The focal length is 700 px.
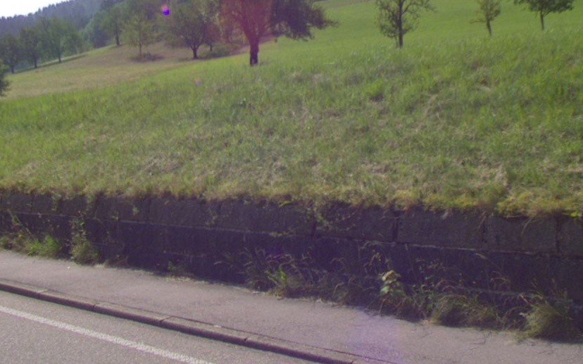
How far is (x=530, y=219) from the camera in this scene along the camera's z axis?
589 centimetres

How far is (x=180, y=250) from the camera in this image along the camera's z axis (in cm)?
818

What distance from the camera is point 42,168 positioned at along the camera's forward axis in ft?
35.5

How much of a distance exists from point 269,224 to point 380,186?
4.26 feet

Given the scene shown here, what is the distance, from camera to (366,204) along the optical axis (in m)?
6.79

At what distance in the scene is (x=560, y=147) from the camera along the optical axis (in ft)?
21.3

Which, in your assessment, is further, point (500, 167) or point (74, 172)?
point (74, 172)

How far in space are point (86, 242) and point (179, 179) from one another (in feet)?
5.58

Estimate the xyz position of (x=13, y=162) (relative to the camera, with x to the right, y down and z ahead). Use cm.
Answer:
(-482, -32, 1177)

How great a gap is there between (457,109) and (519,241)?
7.97ft

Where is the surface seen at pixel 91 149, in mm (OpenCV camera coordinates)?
(-3170, -489, 10853)

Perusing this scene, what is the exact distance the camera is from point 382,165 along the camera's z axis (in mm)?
7240

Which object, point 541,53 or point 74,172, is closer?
point 541,53

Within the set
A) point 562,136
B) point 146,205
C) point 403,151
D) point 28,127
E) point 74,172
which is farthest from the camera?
point 28,127

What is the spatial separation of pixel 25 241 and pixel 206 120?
10.5 ft

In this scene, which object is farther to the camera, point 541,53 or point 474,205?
point 541,53

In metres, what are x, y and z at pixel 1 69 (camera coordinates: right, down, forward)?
(-27.40, -10.29, 63.66)

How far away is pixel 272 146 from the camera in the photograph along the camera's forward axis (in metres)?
8.50

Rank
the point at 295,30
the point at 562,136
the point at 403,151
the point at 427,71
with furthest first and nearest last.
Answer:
the point at 295,30 > the point at 427,71 > the point at 403,151 > the point at 562,136

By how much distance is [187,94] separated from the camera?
12.2 metres

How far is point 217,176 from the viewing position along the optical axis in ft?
27.1

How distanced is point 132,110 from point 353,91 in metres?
4.55

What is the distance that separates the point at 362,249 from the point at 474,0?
55.9 meters
